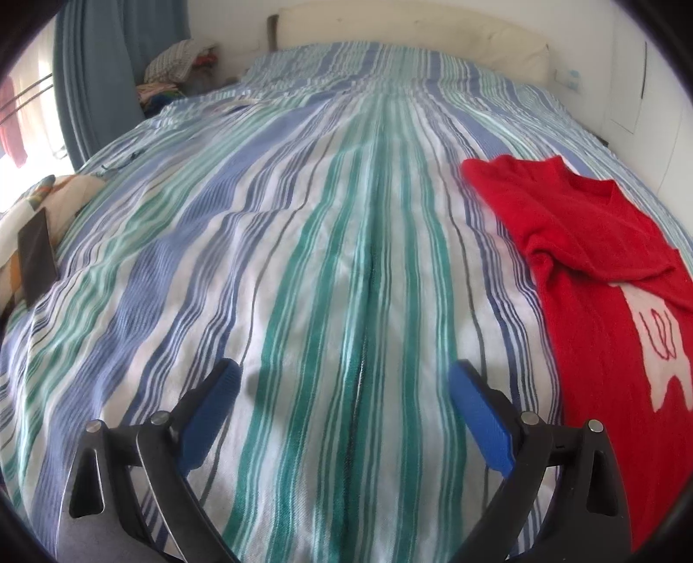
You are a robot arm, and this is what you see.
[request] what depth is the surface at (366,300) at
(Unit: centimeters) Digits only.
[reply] 13
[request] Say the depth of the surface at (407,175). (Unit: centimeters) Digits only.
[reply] 22
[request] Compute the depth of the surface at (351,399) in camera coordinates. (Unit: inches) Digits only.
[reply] 4
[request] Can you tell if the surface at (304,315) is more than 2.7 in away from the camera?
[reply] Yep.
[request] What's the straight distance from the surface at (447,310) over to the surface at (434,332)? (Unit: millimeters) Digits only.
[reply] 16
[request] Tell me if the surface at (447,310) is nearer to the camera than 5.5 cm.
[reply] Nope.
